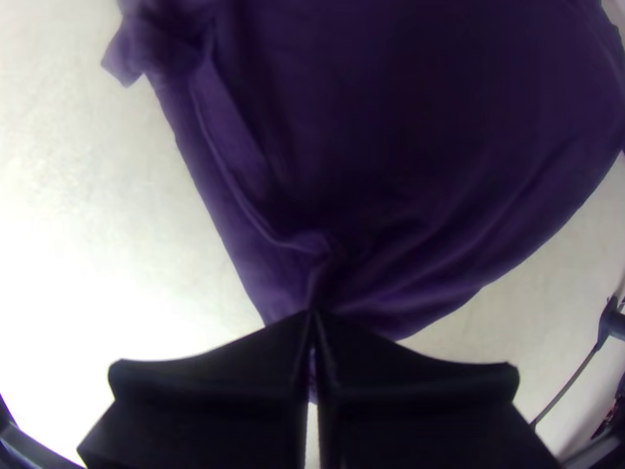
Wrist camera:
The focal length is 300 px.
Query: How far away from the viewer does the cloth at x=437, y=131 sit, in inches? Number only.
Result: 5.3
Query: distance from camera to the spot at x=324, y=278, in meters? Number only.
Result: 0.124
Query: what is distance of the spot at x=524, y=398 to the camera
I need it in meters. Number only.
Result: 0.178
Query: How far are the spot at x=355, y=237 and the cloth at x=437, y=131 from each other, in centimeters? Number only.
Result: 6.9
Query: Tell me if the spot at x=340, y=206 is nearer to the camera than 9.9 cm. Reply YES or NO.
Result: NO
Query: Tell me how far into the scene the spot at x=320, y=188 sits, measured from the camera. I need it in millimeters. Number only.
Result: 127
